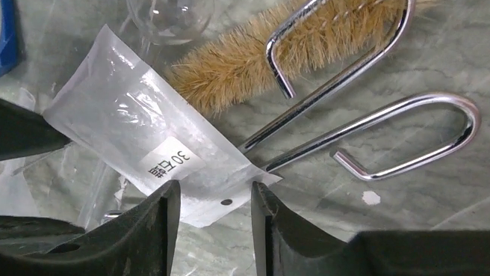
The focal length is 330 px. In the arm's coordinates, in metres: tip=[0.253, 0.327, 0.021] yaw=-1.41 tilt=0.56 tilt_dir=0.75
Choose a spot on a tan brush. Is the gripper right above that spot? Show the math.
Tan brush: pixel (221, 75)
Spot straight below the gripper: (216, 189)
Error right in the image ~ 0.000 m
Error up in the image ~ 0.051 m
Image right, in the arm's axes = (cos(yaw), sin(yaw)) = (cos(-1.41), sin(-1.41)) = (0.160, -0.987)
Image up, in the arm's axes = (-sin(yaw), cos(yaw)) = (0.987, 0.160)
Move = error right * image right + error up * image up = 0.000 * (0.160, -0.987) + 0.051 * (0.987, 0.160) = (0.050, 0.008) m
Goal = tip + move = (0.253, 0.327) + (0.050, 0.008) = (0.303, 0.335) m
Distance to move = sqrt(0.050**2 + 0.008**2) = 0.051 m
Lined up (within 0.02 m)? 0.051 >= 0.02, so no
